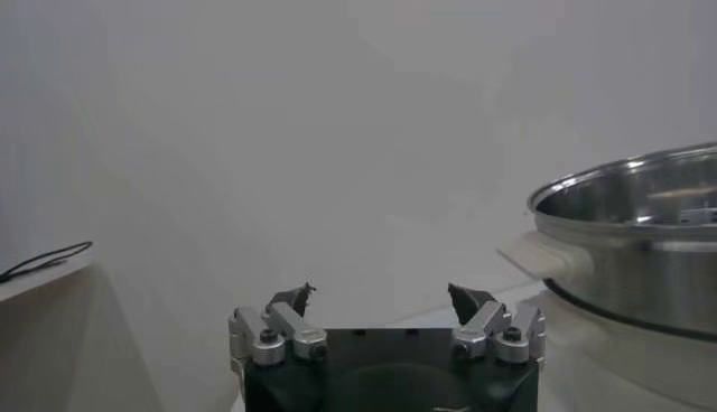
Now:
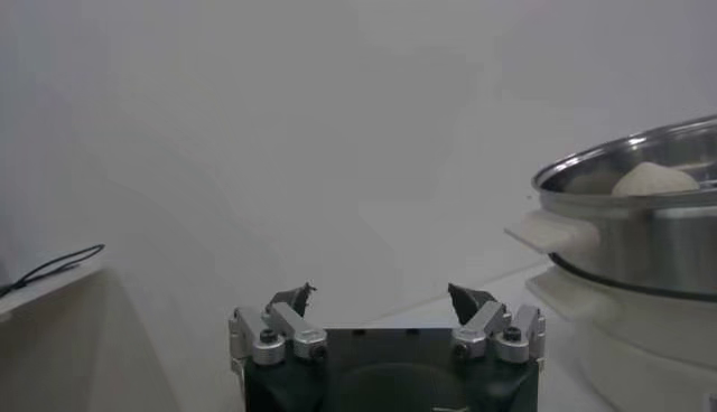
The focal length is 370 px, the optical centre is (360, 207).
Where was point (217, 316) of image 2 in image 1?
[205, 319]
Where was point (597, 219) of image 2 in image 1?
[593, 247]
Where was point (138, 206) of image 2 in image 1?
[129, 205]
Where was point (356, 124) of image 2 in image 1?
[354, 132]
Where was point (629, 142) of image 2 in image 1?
[627, 165]
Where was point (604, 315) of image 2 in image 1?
[596, 345]
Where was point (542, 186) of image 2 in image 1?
[538, 207]
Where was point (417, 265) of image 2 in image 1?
[409, 277]
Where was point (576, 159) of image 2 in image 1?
[573, 180]
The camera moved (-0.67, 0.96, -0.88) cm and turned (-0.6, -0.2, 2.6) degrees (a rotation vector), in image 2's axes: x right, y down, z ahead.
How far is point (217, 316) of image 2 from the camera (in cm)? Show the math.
Match in image 1: (205, 319)
Lens distortion: small
Without the rotation = (205, 319) rotated by (0.6, 0.2, -2.6) degrees = (212, 321)
Disparity in x = 212 - 217 = -5 px, too small to triangulate
Depth ~ 70.7 cm
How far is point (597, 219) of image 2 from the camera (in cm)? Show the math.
Match in image 1: (593, 247)
Lens distortion: small
Without the rotation = (593, 247) rotated by (0.6, 0.2, -2.6) degrees = (596, 233)
Disparity in y = 233 - 219 = 14 px
Pixels from centre = 233 - 207 = 26 px
Depth = (focal length * move down - pixels from centre * move ahead) / disparity = (370 * 0.96 - 26 * (-0.88)) / 14 = (355.2 - (-22.88)) / 14 = 378.08 / 14 = 27.0 cm
